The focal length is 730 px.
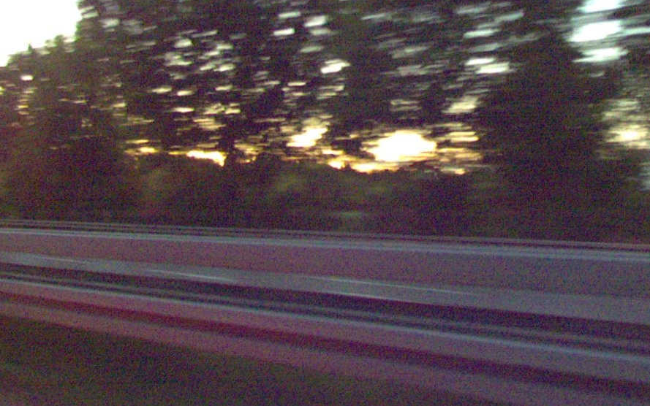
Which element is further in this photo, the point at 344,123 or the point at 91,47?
the point at 91,47

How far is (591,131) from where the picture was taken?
2123 centimetres

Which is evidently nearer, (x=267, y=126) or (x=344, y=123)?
(x=344, y=123)

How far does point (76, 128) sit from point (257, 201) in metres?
14.1

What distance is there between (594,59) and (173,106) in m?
16.4

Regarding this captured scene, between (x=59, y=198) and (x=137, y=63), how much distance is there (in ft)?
64.8

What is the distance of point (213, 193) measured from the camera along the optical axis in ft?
105

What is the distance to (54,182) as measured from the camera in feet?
141

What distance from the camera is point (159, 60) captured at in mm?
28497

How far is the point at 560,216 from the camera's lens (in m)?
20.6

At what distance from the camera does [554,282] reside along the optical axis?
1524cm

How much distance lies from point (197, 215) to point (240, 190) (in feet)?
14.7

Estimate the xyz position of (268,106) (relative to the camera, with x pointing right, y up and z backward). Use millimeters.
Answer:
(-2038, 3407, -26617)

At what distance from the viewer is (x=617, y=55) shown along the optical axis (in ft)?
69.9

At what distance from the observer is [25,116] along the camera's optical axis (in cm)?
4494

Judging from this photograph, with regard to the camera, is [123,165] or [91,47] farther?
[123,165]

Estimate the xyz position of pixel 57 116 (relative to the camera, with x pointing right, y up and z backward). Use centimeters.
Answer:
(-1439, 458, -4006)

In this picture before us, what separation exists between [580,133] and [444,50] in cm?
461

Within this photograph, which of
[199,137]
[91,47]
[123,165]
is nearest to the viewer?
[199,137]

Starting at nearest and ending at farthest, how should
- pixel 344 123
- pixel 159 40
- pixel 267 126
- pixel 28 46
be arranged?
pixel 344 123 → pixel 159 40 → pixel 267 126 → pixel 28 46

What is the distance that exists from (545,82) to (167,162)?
20184 millimetres

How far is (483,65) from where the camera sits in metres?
20.6

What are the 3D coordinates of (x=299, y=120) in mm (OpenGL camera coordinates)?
(-918, 2965, -26680)
